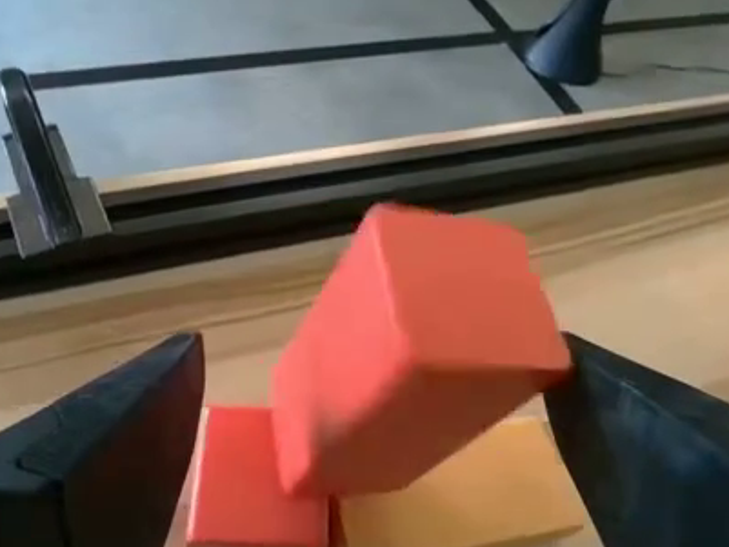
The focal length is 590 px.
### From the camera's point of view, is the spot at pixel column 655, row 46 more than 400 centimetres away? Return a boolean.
False

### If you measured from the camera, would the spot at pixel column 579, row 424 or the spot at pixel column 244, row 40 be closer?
The closer one is the spot at pixel column 579, row 424.

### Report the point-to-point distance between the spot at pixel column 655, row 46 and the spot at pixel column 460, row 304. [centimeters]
Just about 229.4 centimetres.

